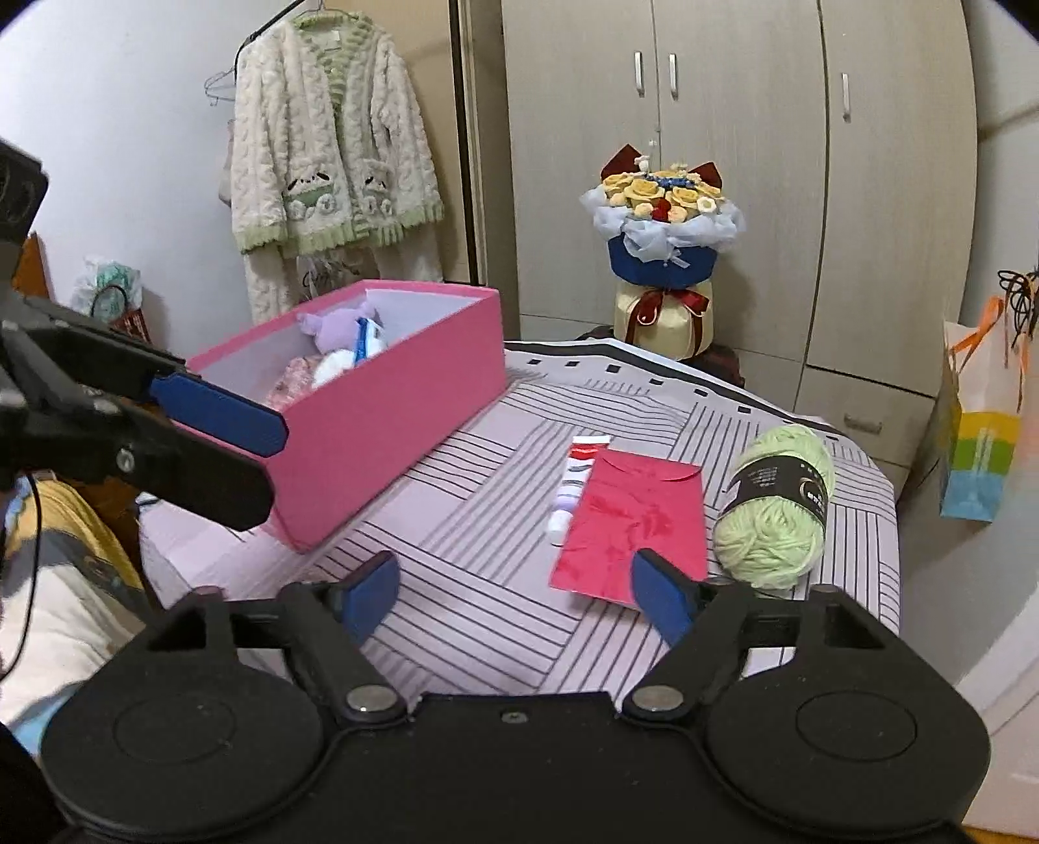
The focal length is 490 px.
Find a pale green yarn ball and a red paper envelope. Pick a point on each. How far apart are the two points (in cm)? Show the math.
Pale green yarn ball: pixel (773, 506), depth ≈ 25.5 cm
Red paper envelope: pixel (632, 519), depth ≈ 31.1 cm
Offset in the image plane ≈ 7.5 cm
Depth offset = 31.1 - 25.5 = 5.6 cm
Straight-line distance = √(offset in the image plane² + depth offset²) = √(7.5² + 5.6²) = 9.4 cm
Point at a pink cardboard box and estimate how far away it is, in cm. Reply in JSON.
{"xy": [389, 416], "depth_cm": 37.2}
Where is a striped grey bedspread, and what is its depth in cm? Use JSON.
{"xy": [494, 519], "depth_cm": 35.9}
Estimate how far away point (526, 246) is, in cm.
110.3
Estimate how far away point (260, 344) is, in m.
0.45
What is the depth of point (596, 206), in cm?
73.9
